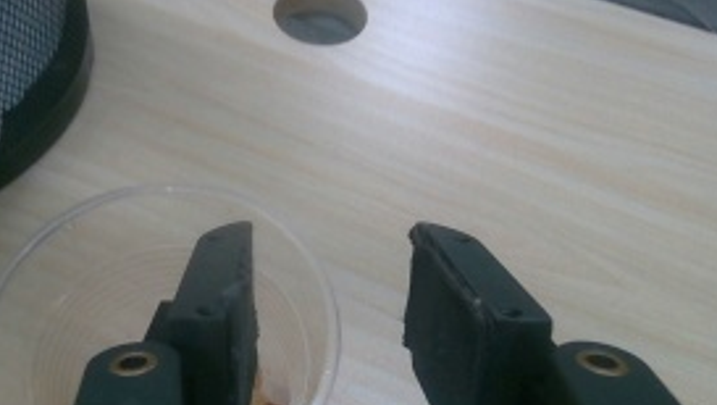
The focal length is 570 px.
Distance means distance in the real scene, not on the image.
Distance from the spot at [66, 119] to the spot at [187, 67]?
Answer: Approximately 6.3 centimeters.
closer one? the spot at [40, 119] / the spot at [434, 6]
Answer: The spot at [40, 119].
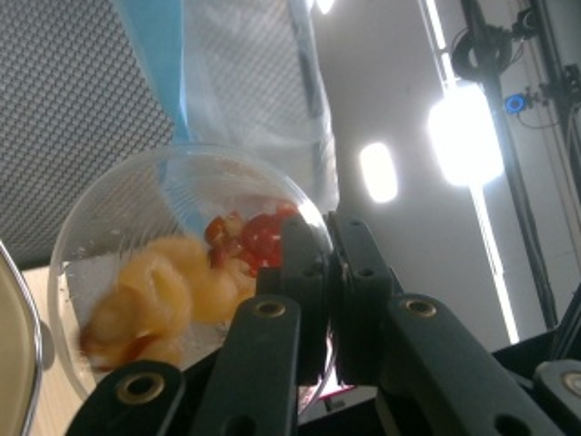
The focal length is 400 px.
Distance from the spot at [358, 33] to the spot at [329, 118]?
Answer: Approximately 308.2 centimeters.
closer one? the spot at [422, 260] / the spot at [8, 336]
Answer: The spot at [8, 336].
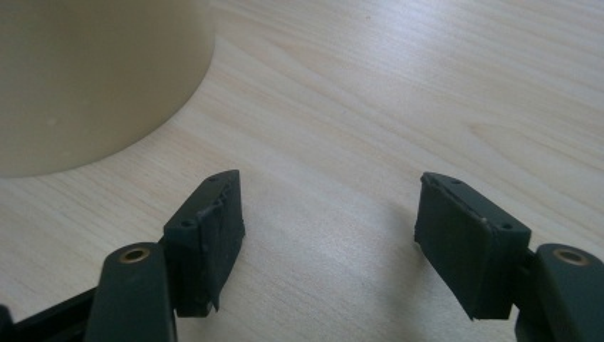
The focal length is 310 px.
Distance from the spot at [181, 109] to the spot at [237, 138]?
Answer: Approximately 2.9 centimeters.
